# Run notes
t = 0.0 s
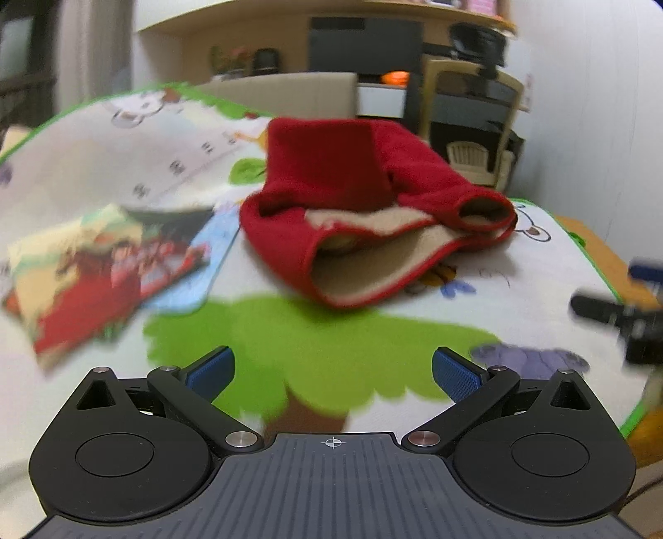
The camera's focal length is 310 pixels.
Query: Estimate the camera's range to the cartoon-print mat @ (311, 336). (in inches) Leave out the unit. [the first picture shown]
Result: 8.8
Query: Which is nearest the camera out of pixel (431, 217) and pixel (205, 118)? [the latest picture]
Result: pixel (431, 217)
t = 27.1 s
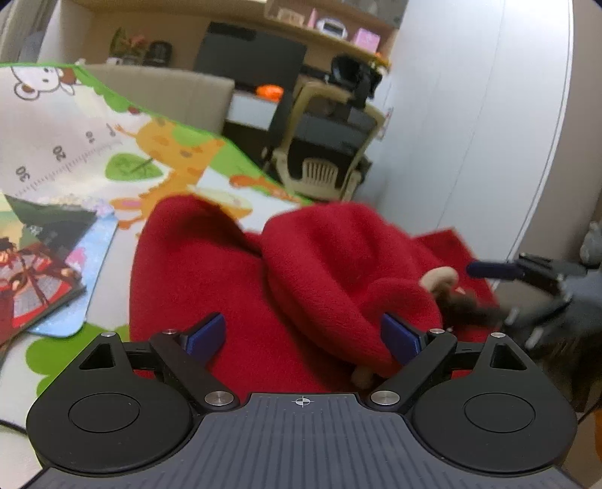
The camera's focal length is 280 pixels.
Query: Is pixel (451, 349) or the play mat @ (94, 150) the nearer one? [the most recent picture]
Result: pixel (451, 349)
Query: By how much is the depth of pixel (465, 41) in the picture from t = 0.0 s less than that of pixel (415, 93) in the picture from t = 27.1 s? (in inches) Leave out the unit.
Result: 17.5
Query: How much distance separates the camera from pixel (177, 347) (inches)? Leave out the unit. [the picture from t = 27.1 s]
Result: 3.2
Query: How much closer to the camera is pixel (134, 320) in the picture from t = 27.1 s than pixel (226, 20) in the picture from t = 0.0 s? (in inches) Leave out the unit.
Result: 53.2
